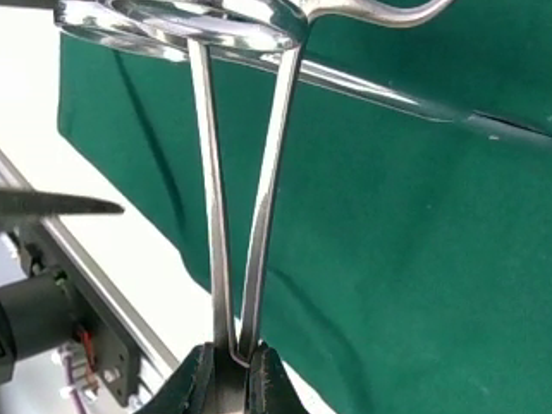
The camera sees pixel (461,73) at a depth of 0.23m.
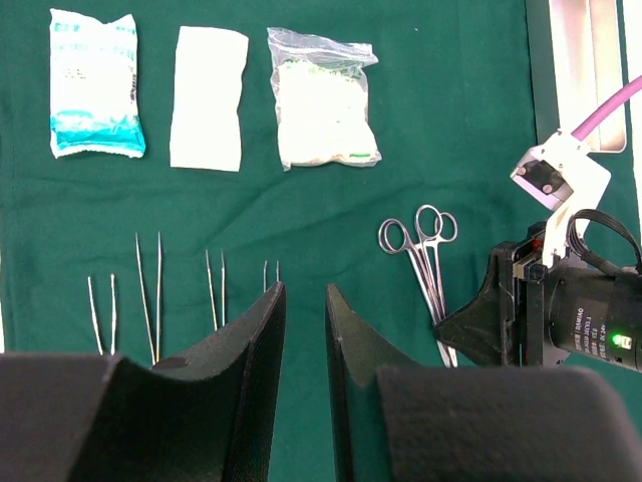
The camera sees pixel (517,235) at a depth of 0.39m.
